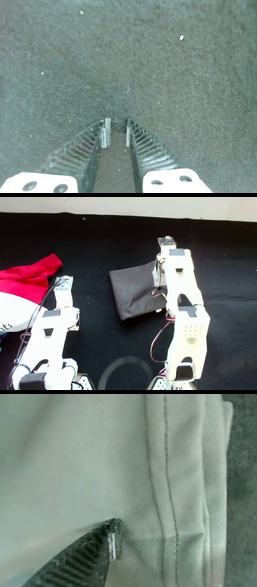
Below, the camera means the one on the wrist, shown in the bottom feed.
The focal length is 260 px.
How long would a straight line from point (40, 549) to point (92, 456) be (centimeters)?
They're about 5.7 centimeters apart.
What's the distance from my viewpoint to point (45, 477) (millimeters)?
Roughly 132 millimeters from the viewpoint.
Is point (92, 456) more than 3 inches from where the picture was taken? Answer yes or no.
Yes
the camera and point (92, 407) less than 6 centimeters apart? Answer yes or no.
No
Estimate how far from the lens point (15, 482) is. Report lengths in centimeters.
About 13.5 centimeters from the camera.
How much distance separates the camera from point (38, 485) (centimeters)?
Roughly 13.4 centimeters.
